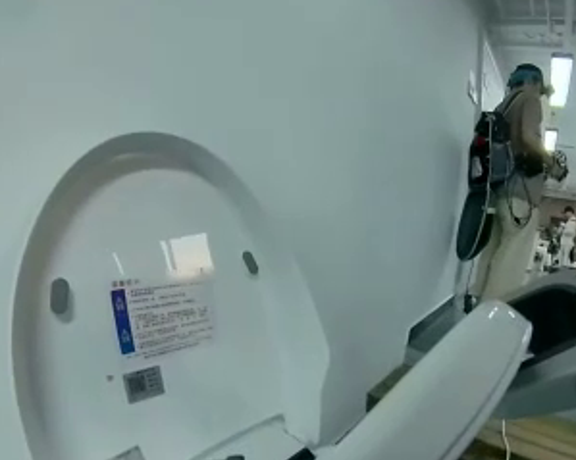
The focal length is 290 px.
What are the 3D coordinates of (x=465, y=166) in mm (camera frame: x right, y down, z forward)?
(1097, -460, 1695)

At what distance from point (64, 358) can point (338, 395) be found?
33.05 inches

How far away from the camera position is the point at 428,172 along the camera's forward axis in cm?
122.7

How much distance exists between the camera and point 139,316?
0.344 m

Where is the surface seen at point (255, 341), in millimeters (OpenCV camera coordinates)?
(-56, 175, 441)

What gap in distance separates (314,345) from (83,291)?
33.7 centimetres

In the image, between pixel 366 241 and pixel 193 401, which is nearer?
pixel 193 401

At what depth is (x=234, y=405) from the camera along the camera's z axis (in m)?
0.393

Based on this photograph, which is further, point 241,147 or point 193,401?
point 241,147

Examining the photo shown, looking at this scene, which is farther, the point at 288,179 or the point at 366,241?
the point at 366,241

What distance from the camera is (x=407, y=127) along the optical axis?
1027 mm

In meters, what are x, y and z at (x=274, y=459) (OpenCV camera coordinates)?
(-0.034, 0.360, 0.372)

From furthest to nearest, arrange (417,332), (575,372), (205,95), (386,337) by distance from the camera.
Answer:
1. (417,332)
2. (386,337)
3. (205,95)
4. (575,372)

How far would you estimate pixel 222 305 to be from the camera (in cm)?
42.2

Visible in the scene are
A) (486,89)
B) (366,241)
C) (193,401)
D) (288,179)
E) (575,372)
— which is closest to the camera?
(575,372)

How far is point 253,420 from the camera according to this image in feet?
1.337

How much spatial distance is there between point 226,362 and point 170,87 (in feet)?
1.406

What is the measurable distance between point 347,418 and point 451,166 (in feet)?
4.541

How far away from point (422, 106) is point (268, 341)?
3.684ft

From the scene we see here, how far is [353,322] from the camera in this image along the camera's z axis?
0.880 m

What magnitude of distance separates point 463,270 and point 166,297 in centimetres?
220.1

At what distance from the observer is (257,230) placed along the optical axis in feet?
1.522

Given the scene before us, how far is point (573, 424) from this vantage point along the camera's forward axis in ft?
2.034
